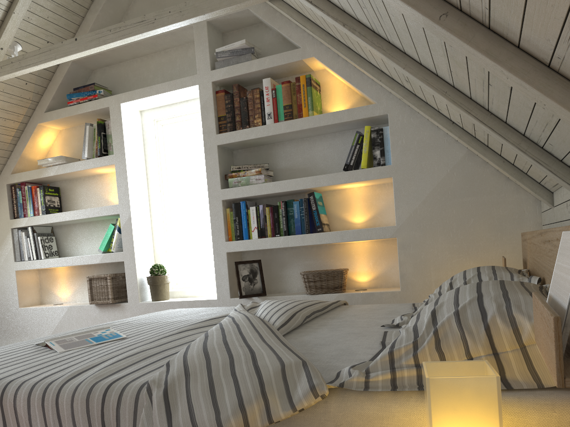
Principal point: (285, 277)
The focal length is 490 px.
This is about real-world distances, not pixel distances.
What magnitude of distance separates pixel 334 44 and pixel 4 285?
3060 mm

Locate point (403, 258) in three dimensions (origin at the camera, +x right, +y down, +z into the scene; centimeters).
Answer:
(63, -10, 260)

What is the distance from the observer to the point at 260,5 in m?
2.80

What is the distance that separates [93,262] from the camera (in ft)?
11.2

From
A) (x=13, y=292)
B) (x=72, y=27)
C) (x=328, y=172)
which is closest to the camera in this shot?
(x=328, y=172)

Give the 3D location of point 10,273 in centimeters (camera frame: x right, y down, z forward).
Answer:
(-209, -2, 373)

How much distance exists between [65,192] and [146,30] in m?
1.69

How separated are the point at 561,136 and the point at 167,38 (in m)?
2.71

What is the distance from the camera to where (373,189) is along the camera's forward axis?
284 centimetres

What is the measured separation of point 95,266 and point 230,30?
6.28ft

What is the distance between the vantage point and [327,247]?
297 centimetres

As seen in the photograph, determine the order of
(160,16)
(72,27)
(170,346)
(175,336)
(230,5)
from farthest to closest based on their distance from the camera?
(72,27)
(160,16)
(230,5)
(175,336)
(170,346)

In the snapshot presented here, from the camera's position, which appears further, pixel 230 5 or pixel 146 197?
pixel 146 197

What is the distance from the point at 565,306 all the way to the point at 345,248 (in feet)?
7.71

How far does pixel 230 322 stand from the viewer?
4.75 feet

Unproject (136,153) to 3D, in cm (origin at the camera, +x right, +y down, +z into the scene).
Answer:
(-102, -85, 334)

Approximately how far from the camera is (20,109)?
343cm

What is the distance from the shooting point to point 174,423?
0.88 m

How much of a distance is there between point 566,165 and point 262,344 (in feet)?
3.21

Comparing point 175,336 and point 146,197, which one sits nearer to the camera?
point 175,336

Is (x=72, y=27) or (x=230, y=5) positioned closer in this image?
(x=230, y=5)

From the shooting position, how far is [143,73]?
3380mm

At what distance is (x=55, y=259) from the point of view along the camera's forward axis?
3.55 meters
